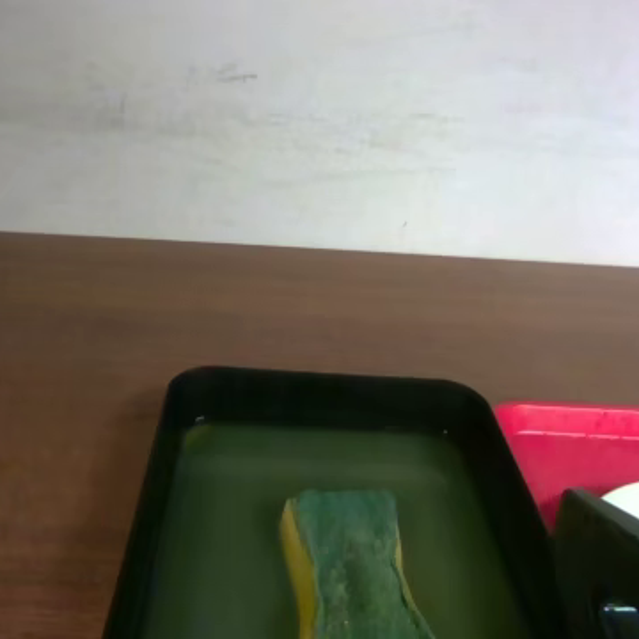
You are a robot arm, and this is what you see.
To reach the sponge, the red tray at (x=584, y=446) would have to move horizontally in the image, toward the left.
Gripper direction (vertical, image) to get closer to the sponge: down.
